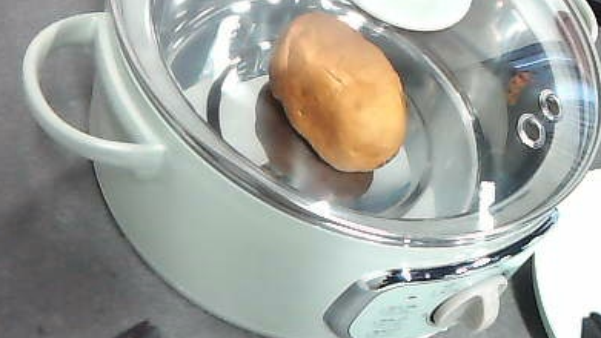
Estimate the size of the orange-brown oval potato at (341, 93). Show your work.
True size ≈ 8.6 cm
Edges: (285, 33), (396, 152)
Size in the image = √((396 - 285)² + (152 - 33)²) = 163 px
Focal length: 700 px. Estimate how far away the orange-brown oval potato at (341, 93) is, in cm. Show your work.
Distance from the camera = focal length × true size / size in the image = 700 × 8.6 / 163 = 36.9 cm
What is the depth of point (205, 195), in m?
0.277
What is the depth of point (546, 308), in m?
0.425
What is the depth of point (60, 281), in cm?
35.5
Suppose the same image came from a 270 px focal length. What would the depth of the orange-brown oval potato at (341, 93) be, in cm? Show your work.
Distance from the camera = focal length × true size / size in the image = 270 × 8.6 / 163 = 14.2 cm
